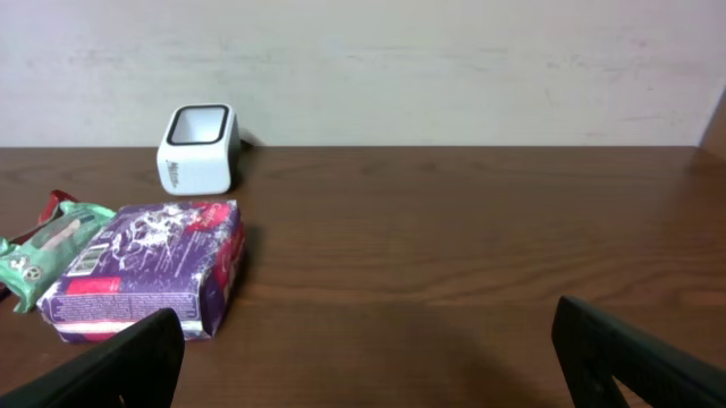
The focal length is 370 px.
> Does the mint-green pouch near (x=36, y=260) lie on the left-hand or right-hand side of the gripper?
left
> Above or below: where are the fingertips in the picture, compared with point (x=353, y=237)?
below
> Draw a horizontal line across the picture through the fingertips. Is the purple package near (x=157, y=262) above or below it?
above
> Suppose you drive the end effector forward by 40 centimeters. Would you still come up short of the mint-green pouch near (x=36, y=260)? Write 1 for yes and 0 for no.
0
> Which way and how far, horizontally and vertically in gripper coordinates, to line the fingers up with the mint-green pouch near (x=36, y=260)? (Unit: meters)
0.283 left, 0.106 down
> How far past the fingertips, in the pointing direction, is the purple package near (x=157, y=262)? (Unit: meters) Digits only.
0.163
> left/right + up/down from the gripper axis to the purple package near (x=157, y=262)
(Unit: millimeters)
156 left, 87 down
